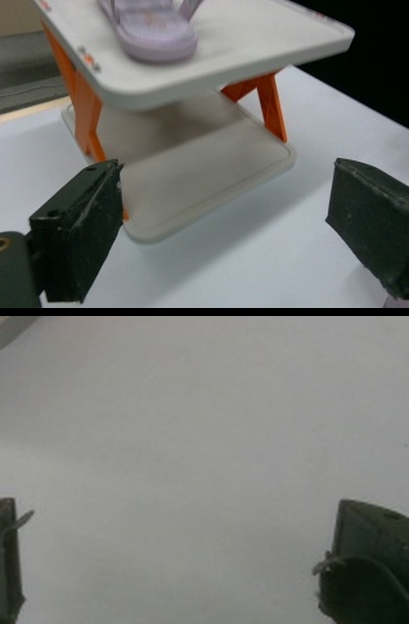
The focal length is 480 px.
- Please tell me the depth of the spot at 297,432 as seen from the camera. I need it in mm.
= 202
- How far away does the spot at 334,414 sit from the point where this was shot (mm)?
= 210
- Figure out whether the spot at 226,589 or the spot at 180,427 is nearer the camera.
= spot at 226,589
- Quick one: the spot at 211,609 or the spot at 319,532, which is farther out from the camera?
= spot at 319,532
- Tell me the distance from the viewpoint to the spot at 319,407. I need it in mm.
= 213
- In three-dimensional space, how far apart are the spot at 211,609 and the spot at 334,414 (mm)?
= 105
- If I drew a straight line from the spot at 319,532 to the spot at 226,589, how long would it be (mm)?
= 40
